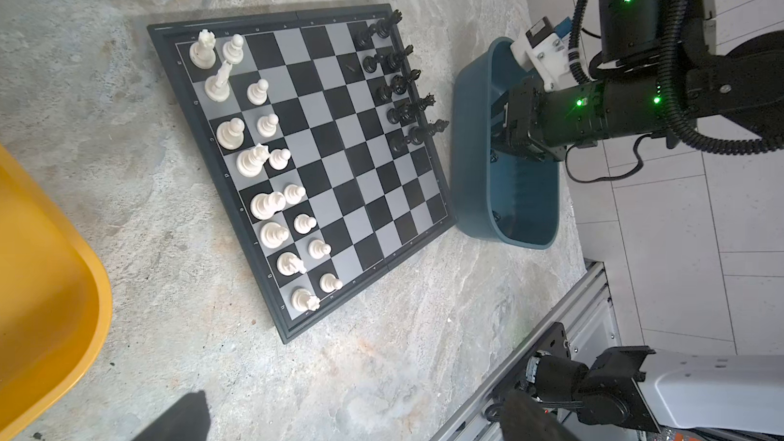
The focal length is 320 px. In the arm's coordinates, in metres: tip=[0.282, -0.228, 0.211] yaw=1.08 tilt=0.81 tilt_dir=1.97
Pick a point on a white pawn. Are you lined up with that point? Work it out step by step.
White pawn: pixel (256, 91)
Going straight down, the gripper lands at: (211, 322)
Error right in the picture ≈ 0.020 m
Error up in the picture ≈ 0.173 m
Picture right, in the arm's axes = (cos(yaw), sin(yaw)) = (cos(1.08), sin(1.08)) = (0.471, 0.882)
Picture up, in the arm's axes = (-sin(yaw), cos(yaw)) = (-0.882, 0.471)
Move = error right · picture right + error up · picture up = 0.020 · (0.471, 0.882) + 0.173 · (-0.882, 0.471) = (-0.143, 0.099) m
Target = tip + move = (0.282, -0.228) + (-0.143, 0.099) = (0.139, -0.129) m
Length of the move = √((-0.143)² + 0.099²) = 0.174 m
Lined up (within 0.02 m)? 0.174 ≥ 0.02, so no
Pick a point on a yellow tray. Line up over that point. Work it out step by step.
Yellow tray: pixel (8, 283)
Going straight down, the gripper lands at: (211, 322)
Error right in the picture ≈ -0.118 m
Error up in the picture ≈ 0.032 m
Picture right, in the arm's axes = (cos(yaw), sin(yaw)) = (cos(1.08), sin(1.08)) = (0.471, 0.882)
Picture up, in the arm's axes = (-sin(yaw), cos(yaw)) = (-0.882, 0.471)
Move = error right · picture right + error up · picture up = -0.118 · (0.471, 0.882) + 0.032 · (-0.882, 0.471) = (-0.084, -0.089) m
Target = tip + move = (0.282, -0.228) + (-0.084, -0.089) = (0.198, -0.317) m
Length of the move = √((-0.084)² + (-0.089)²) = 0.122 m
Lined up already (within 0.02 m)? 0.122 ≥ 0.02, so no
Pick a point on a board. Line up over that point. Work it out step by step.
Board: pixel (379, 205)
Going straight down, the gripper lands at: (211, 322)
Error right in the picture ≈ 0.152 m
Error up in the picture ≈ 0.099 m
Picture right, in the arm's axes = (cos(yaw), sin(yaw)) = (cos(1.08), sin(1.08)) = (0.471, 0.882)
Picture up, in the arm's axes = (-sin(yaw), cos(yaw)) = (-0.882, 0.471)
Move = error right · picture right + error up · picture up = 0.152 · (0.471, 0.882) + 0.099 · (-0.882, 0.471) = (-0.016, 0.181) m
Target = tip + move = (0.282, -0.228) + (-0.016, 0.181) = (0.266, -0.047) m
Length of the move = √((-0.016)² + 0.181²) = 0.182 m
Lined up already (within 0.02 m)? 0.182 ≥ 0.02, so no
